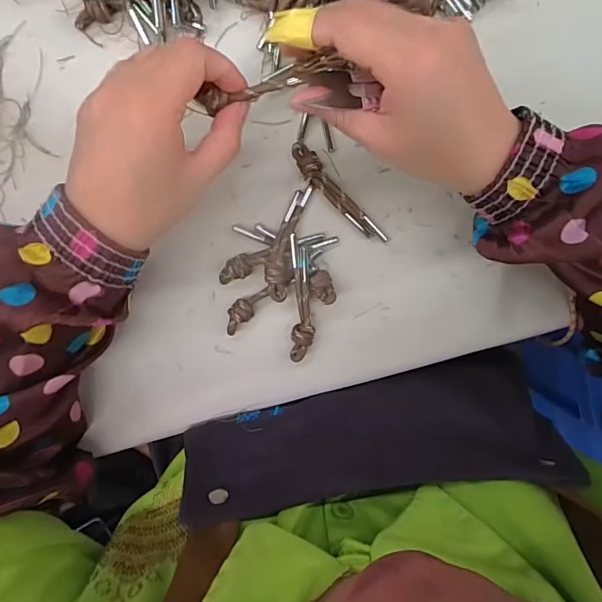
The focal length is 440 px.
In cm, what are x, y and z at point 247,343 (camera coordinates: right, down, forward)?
(-4.0, 3.1, 32.4)

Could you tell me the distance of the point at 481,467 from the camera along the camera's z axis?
0.876 ft

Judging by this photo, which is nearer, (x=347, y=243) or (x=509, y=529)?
(x=509, y=529)

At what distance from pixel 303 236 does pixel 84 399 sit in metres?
0.21

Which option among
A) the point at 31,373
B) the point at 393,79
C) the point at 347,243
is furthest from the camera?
the point at 347,243

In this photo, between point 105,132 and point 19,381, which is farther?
point 19,381

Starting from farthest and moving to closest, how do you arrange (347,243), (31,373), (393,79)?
(347,243) > (31,373) > (393,79)

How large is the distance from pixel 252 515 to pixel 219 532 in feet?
0.07

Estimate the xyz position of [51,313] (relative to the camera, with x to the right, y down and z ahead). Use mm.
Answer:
(-123, 6, 215)

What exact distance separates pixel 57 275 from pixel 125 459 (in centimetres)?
47.8

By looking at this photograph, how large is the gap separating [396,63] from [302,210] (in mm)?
127

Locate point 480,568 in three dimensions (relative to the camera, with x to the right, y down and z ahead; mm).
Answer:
(89, 133, 217)

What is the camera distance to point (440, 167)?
24.0 cm

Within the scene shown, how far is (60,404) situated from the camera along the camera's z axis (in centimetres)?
29.0

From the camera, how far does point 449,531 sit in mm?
235

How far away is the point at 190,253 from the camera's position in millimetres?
320

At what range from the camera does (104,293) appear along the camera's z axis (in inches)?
9.27

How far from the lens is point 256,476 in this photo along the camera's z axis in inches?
11.06

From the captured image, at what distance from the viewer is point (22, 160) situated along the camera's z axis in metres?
0.32

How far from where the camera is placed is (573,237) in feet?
0.72

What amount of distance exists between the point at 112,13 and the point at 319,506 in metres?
0.35

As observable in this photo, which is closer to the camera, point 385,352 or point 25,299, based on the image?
point 25,299

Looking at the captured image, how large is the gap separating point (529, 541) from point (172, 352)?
256mm
